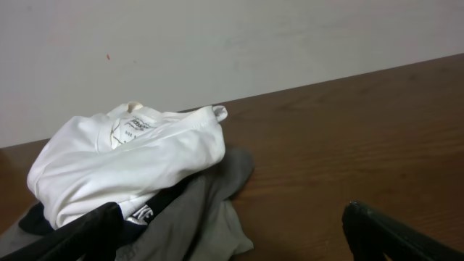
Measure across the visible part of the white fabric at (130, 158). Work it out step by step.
Physical size ≈ 19.2 cm
Opposite edges: (28, 185), (221, 136)
Size in pixels = √((221 − 28)² + (185 − 136)²) = 199 px
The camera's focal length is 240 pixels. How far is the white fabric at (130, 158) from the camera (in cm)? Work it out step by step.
Depth = focal length × physical size / size in pixels = 240 × 19.2 / 199 = 23.2 cm
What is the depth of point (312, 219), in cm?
28.4
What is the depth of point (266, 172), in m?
0.367
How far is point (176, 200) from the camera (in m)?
0.237
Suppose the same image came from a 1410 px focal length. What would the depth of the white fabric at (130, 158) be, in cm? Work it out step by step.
Depth = focal length × physical size / size in pixels = 1410 × 19.2 / 199 = 136.0 cm
